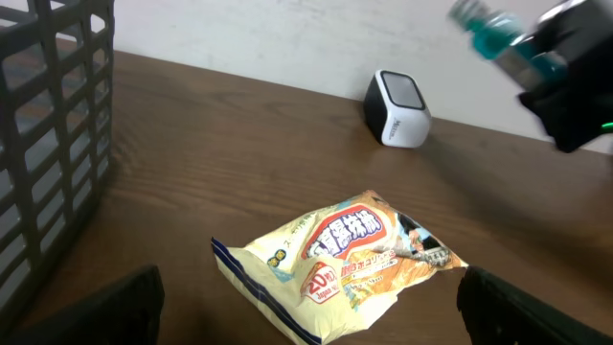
required vertical fingertip shift to the snack bag at pixel (305, 284), wrist frame: 11 cm down
forward end effector travel left to the snack bag at pixel (305, 284): 10 cm
